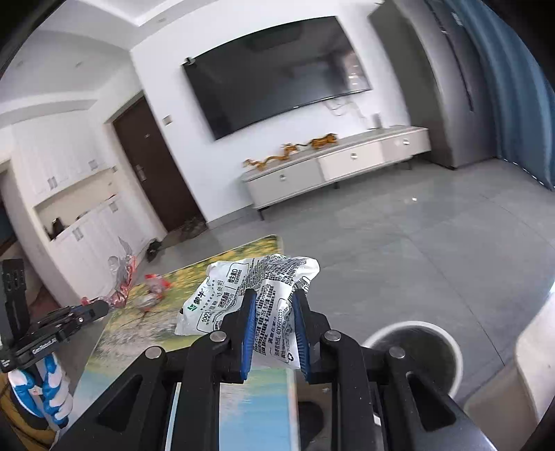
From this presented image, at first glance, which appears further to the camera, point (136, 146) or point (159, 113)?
point (136, 146)

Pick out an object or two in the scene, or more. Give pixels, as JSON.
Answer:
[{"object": "white printed milk bag", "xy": [240, 290]}]

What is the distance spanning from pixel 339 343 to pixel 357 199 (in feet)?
5.443

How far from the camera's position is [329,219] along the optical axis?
1.467m

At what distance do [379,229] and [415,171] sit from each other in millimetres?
1014

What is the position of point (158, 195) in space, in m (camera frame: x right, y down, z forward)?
(-1.614, -0.649, 2.630)

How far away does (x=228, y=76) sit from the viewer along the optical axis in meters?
1.428

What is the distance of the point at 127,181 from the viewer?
2322 millimetres

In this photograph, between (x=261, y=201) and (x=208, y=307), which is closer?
(x=208, y=307)

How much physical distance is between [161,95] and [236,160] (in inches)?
42.42

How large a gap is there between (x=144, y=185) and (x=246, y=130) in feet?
5.881

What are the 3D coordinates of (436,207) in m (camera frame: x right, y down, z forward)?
(1.055, -0.225, 1.078)

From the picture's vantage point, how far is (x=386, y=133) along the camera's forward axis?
1.543m

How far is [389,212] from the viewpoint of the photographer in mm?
1240

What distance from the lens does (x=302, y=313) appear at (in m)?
0.096

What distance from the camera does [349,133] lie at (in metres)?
1.764

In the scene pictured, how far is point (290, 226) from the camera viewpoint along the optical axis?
1.593 m

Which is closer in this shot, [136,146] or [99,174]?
[99,174]
